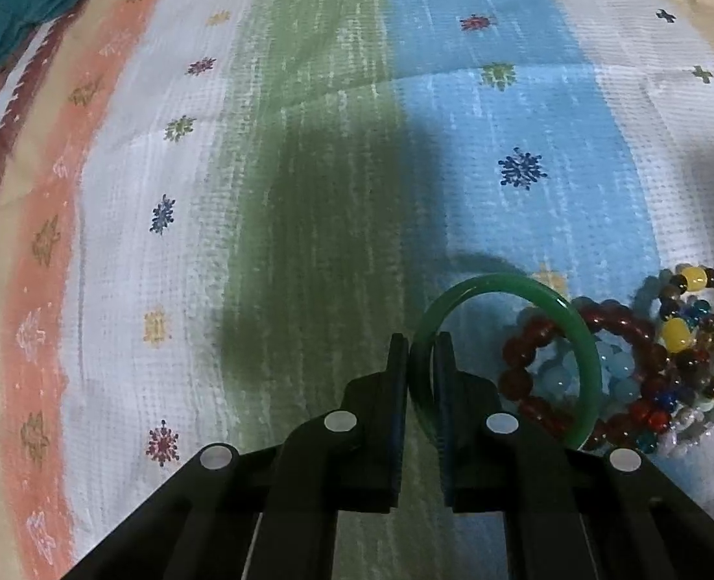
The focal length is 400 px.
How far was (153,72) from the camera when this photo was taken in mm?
240

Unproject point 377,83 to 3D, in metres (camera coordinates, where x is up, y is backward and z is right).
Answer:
(0.112, -0.197, 0.009)

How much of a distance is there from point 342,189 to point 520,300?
9.5cm

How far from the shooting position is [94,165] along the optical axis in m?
0.226

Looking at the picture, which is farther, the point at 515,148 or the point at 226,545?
the point at 515,148

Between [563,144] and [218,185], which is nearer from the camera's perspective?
[563,144]

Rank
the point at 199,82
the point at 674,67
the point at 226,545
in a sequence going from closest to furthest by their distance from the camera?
the point at 226,545 → the point at 674,67 → the point at 199,82

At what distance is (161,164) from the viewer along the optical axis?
209 millimetres

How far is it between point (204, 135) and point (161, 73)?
92 millimetres

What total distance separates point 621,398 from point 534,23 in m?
0.220

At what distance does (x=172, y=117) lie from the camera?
0.719 feet

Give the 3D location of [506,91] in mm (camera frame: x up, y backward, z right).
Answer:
(104, -180, 77)

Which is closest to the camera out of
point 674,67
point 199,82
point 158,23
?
point 674,67

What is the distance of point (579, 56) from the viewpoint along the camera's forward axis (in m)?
0.175

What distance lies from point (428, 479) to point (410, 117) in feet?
0.551

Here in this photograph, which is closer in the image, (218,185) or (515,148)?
(515,148)

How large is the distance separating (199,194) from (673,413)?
9.63 inches

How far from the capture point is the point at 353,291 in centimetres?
17.0

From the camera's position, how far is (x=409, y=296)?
0.165 meters

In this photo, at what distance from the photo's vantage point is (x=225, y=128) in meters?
0.207

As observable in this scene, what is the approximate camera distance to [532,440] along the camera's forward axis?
0.068 m

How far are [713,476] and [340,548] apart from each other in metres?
0.170

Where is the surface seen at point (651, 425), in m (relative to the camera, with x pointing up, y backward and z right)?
(-0.056, -0.116, 0.109)
